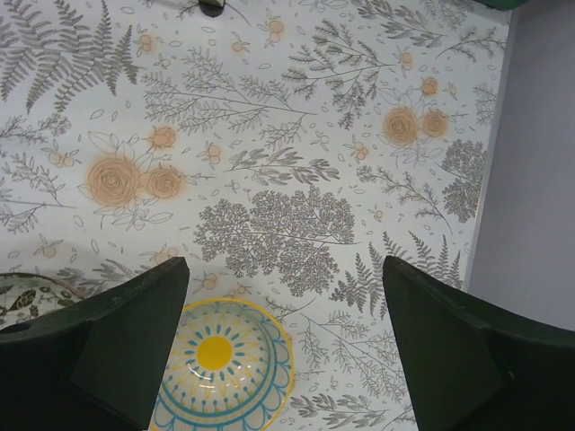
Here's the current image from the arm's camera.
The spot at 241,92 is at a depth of 32 centimetres.
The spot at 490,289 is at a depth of 40 centimetres.
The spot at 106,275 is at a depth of 30 centimetres.
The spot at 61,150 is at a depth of 29 centimetres.
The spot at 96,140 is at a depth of 29 centimetres.
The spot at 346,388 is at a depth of 36 centimetres.
